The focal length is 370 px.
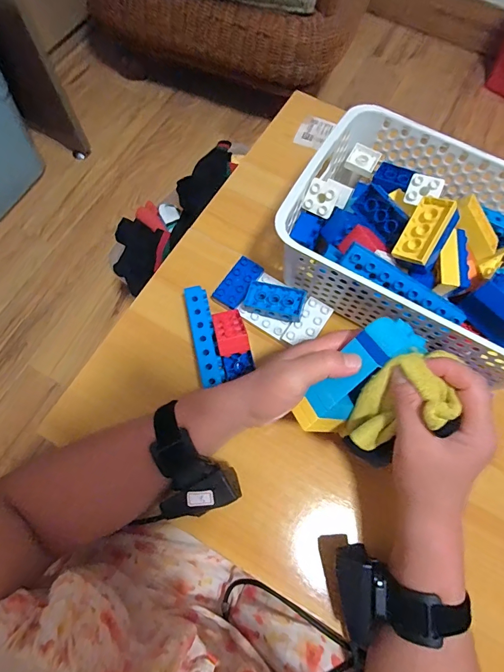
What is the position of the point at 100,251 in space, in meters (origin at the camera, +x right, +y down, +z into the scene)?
(-0.410, -0.228, 1.008)

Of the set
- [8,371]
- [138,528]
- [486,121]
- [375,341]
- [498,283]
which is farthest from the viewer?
[486,121]

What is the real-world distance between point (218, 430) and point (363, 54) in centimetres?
150.8

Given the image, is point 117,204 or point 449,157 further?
point 117,204

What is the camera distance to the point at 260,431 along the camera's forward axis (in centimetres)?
40.6

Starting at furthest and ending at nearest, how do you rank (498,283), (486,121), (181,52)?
(486,121), (181,52), (498,283)

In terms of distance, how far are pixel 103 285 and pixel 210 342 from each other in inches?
27.34

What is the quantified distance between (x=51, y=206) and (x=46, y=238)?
10.4 centimetres

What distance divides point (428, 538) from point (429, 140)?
1.290 ft

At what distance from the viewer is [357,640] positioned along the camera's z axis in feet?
1.036

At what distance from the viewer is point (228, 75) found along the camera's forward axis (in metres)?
1.057

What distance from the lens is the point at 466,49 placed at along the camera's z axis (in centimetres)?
139.0

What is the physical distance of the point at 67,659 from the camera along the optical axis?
22.0 cm

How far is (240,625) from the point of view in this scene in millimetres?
401

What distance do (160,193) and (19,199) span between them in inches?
15.55

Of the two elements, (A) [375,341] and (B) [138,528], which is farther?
(B) [138,528]

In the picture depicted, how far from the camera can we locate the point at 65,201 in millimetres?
1073

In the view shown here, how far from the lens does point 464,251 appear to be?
37.6 cm

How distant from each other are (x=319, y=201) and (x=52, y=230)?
922mm

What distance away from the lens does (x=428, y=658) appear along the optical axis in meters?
0.284

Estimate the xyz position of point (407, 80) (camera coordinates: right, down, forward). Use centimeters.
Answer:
(56.1, -91.9, 134.1)

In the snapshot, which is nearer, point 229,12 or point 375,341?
point 375,341

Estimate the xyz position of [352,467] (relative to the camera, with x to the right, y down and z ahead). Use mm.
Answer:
(103, 135, 383)
